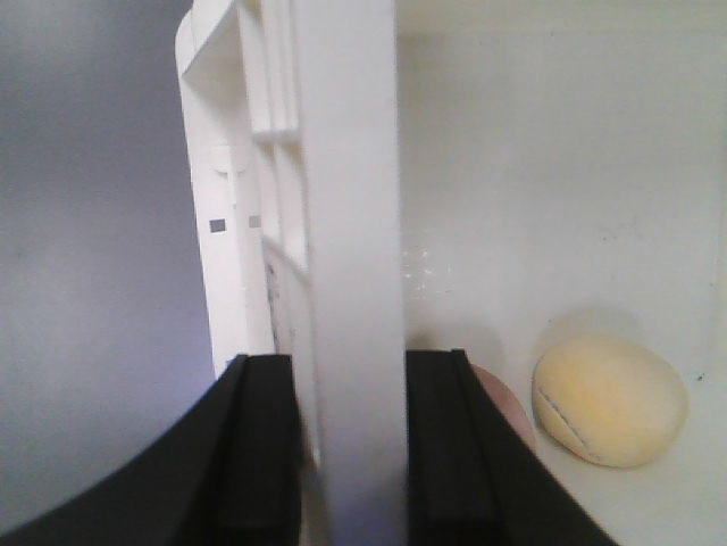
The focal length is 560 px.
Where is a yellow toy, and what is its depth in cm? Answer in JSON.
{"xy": [612, 398], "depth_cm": 30.4}
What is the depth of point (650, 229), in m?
0.372
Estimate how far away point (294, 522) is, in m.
0.078
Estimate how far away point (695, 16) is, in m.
0.340
